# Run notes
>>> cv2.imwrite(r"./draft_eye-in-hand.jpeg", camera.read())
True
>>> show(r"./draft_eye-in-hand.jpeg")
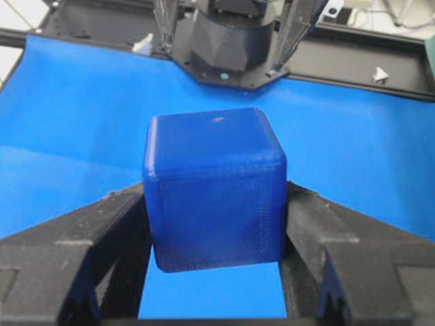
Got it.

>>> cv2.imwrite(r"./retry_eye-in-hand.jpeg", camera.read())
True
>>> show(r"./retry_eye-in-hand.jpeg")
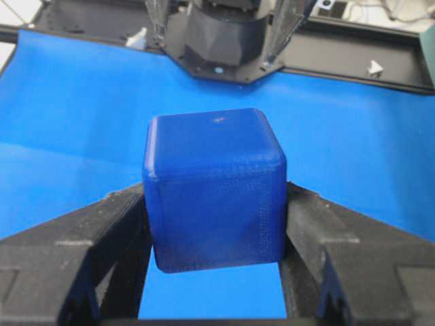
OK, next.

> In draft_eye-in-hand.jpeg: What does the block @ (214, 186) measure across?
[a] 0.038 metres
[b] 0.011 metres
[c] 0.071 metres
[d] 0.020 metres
a
